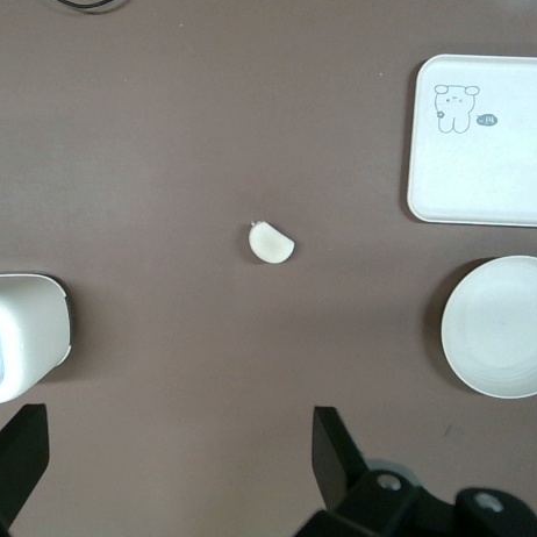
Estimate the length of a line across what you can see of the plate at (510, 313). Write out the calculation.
True size ≈ 19.8 cm
Opposite edges: (509, 257), (509, 398)
Apparent size = 398 − 257 = 141 px
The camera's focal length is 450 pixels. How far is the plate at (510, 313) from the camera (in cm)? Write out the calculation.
Distance from the camera = focal length × true size ÷ apparent size = 450 × 19.8 ÷ 141 = 63.2 cm
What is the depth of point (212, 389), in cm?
64.7
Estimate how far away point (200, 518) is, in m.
0.666
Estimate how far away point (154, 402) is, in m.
0.650
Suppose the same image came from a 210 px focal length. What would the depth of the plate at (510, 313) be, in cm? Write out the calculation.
Distance from the camera = focal length × true size ÷ apparent size = 210 × 19.8 ÷ 141 = 29.5 cm
